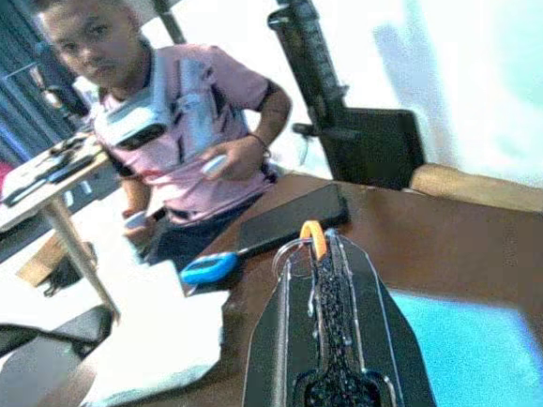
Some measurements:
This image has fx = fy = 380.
[INFO] the spot at 194,157 depth estimate: 0.951 m
[INFO] the pink shirt depth estimate: 0.915 m
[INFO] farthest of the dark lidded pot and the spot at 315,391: not in frame
